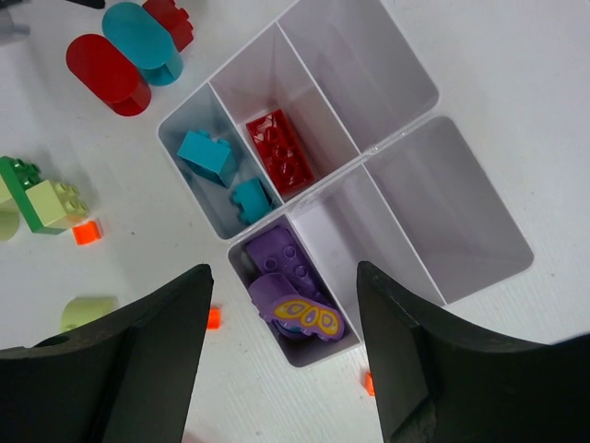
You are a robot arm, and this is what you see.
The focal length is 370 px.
Input: Between saying the small red plastic brick @ x=172, y=17 is on the photo's right and saying it is on the photo's left, which is accurate, the second or the first?
Output: the second
Input: Which way should the camera pan to push the small red plastic brick @ x=172, y=17 further from the centre of the view, right or left?
Output: right
